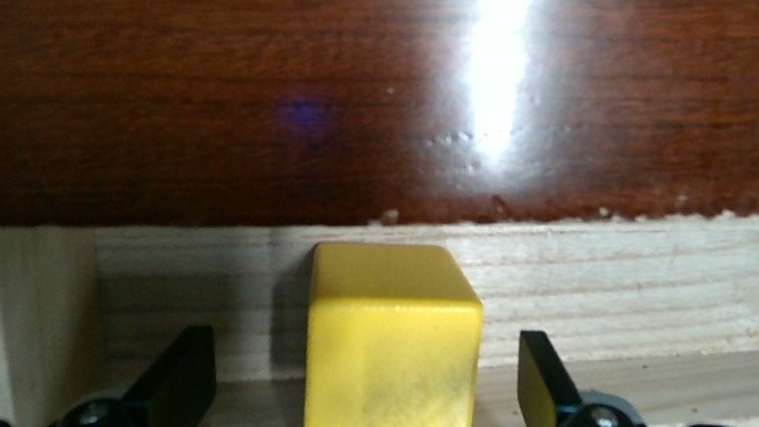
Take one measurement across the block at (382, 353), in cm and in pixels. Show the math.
Real size ≈ 4.8 cm
Edges: (307, 350), (476, 357)
Size in pixels = √((476 − 307)² + (357 − 350)²) = 169 px
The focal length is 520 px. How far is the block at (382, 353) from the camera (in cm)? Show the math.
Depth = focal length × real size ÷ size in pixels = 520 × 4.8 ÷ 169 = 14.8 cm
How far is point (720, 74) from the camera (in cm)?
10.3
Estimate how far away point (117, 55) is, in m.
0.088
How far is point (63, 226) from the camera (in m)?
0.091
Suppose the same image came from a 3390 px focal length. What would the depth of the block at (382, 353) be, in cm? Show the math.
Depth = focal length × real size ÷ size in pixels = 3390 × 4.8 ÷ 169 = 96.3 cm
